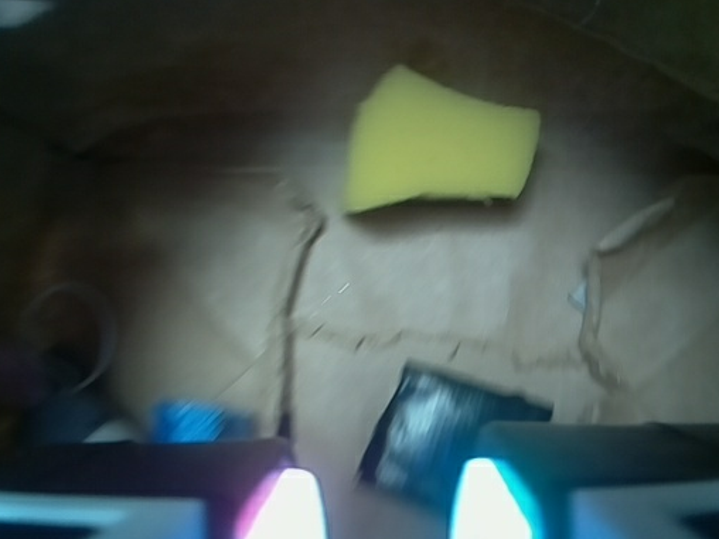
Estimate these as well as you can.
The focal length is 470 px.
The point at x=636, y=191 lies at roughly 160 millimeters from the camera.
The point at x=392, y=300 has a depth from the camera of 171 millimeters.
From the viewpoint, the point at x=576, y=277 is farther than the point at x=108, y=36 by approximately 35 millimeters.
